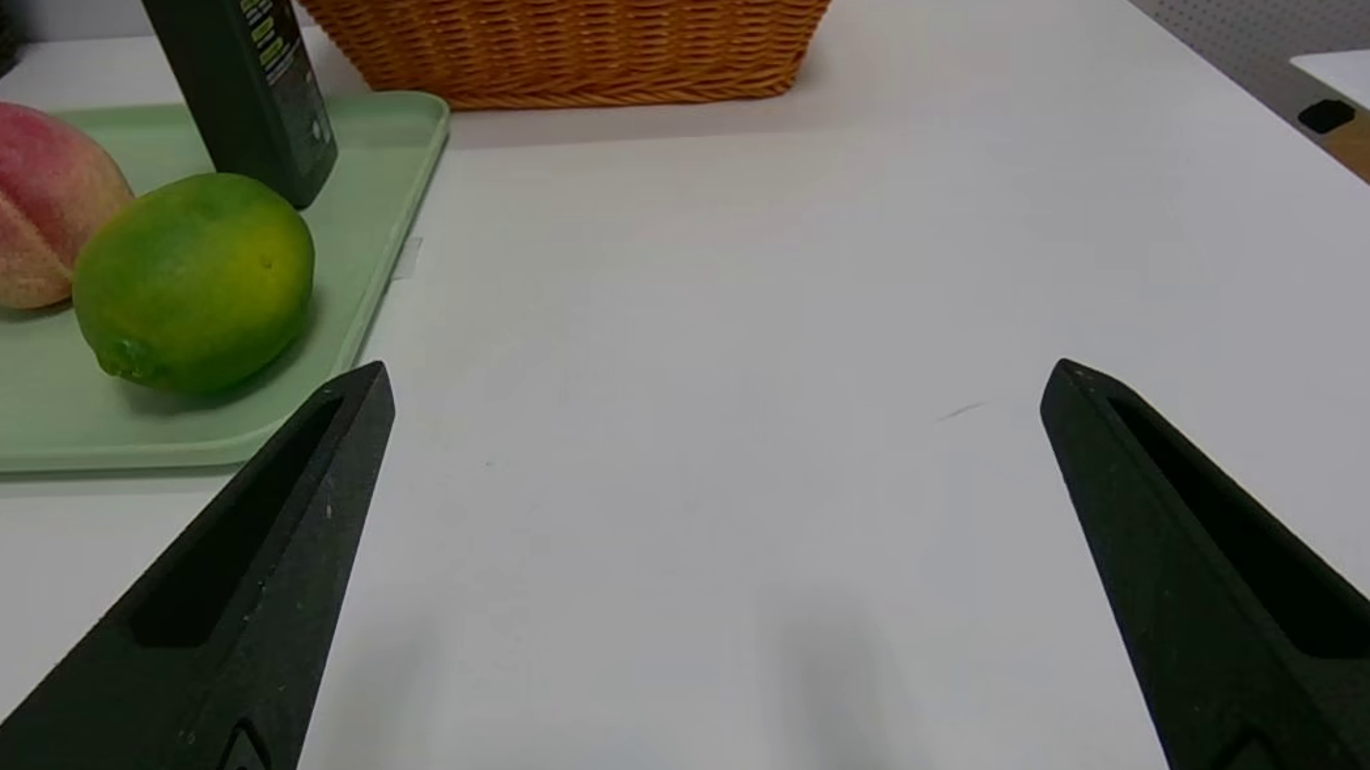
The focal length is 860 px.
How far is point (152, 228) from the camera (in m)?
0.25
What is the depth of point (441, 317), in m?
0.31
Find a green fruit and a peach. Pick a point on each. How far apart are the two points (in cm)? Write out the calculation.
Green fruit: at (195, 267), depth ≈ 24.8 cm
Peach: at (15, 186), depth ≈ 28.9 cm
Gap across the image ≈ 9.1 cm
Depth gap = 28.9 − 24.8 = 4.1 cm
Distance = √(gap across the image² + depth gap²) = √(9.1² + 4.1²) = 10.0 cm
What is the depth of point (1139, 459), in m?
0.10
